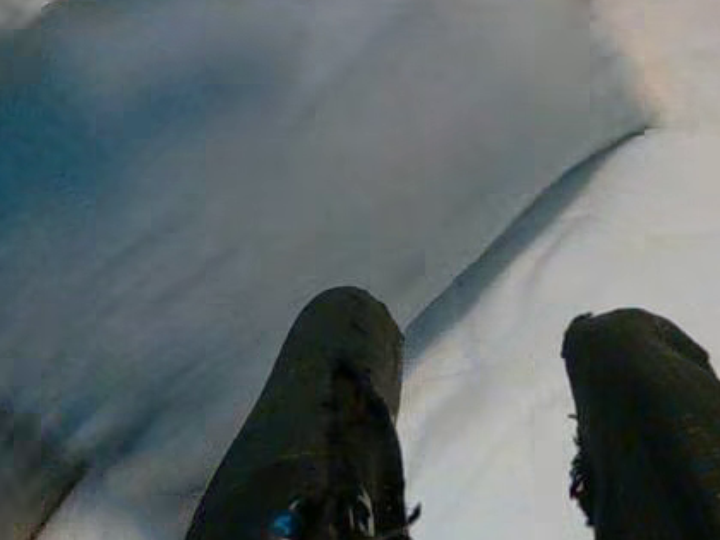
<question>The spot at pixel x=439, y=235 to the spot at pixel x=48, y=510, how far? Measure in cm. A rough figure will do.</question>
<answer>Around 23 centimeters, point to point.</answer>
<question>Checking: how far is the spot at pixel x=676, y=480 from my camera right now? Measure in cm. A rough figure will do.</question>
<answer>I'd say 6 centimeters.</answer>
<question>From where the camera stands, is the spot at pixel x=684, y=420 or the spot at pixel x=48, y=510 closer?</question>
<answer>the spot at pixel x=684, y=420</answer>
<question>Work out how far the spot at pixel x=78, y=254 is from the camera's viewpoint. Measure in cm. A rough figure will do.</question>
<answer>Roughly 30 centimeters.</answer>
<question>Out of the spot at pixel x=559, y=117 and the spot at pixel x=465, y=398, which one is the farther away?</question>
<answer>The spot at pixel x=559, y=117 is the more distant one.</answer>
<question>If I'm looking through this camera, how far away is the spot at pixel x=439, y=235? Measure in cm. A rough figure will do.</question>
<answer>Depth: 34 centimeters.</answer>
